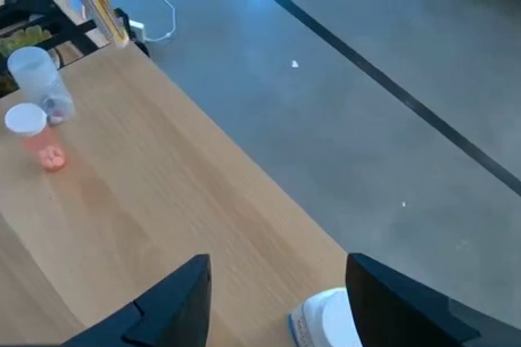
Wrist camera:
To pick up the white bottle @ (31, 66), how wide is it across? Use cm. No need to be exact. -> 3 cm
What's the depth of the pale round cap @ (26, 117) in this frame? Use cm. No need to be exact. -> 27 cm
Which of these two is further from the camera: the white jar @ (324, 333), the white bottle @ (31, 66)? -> the white bottle
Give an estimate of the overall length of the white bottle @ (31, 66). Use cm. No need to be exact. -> 7 cm
